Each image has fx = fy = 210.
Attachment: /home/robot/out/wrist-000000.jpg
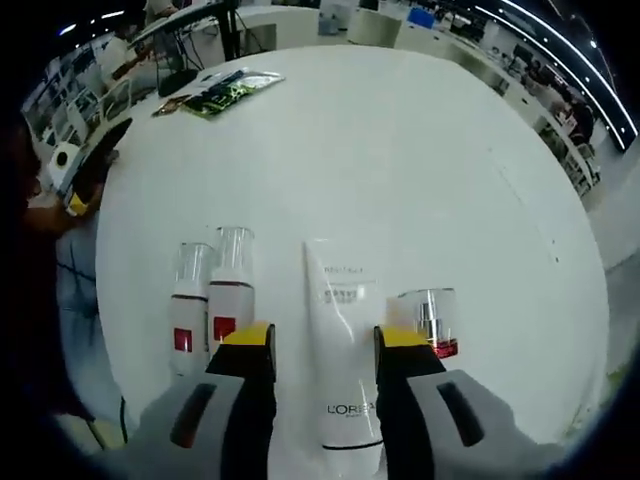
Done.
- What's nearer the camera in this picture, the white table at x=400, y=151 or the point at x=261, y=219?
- The point at x=261, y=219.
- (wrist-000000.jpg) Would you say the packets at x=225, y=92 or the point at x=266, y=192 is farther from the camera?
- The packets at x=225, y=92.
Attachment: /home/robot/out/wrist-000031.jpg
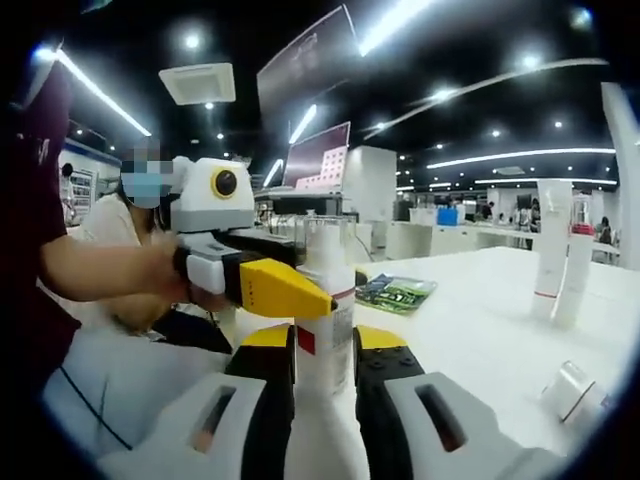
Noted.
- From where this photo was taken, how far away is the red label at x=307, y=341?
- Around 102mm.
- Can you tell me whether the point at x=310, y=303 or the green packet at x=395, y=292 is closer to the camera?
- The point at x=310, y=303.
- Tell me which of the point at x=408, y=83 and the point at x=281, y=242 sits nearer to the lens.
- The point at x=281, y=242.
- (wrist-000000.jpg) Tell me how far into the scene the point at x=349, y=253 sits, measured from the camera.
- Around 171mm.
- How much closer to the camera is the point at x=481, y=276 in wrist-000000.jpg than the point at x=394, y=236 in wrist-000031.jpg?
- 3393mm.
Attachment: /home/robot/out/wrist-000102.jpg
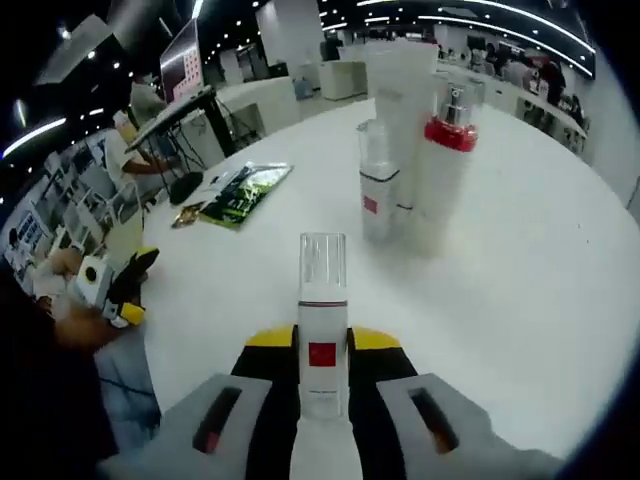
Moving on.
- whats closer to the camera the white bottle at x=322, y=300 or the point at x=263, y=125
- The white bottle at x=322, y=300.
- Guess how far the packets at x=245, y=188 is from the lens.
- Around 340mm.
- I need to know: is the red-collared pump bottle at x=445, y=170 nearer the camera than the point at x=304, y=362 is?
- No.
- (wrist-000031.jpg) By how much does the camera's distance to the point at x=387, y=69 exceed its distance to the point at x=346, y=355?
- Around 1944mm.
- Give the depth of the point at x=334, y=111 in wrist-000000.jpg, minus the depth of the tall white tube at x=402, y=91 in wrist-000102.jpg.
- 126mm.
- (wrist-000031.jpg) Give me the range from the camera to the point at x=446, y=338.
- Around 180mm.
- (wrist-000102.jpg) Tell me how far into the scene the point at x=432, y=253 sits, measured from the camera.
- Around 204mm.
